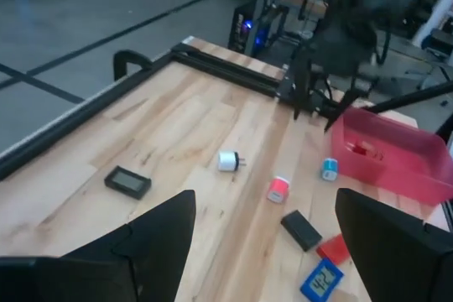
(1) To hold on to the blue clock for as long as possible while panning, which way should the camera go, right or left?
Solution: right
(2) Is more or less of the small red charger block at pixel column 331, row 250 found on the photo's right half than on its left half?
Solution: more
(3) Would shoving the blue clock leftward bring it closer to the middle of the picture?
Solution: yes
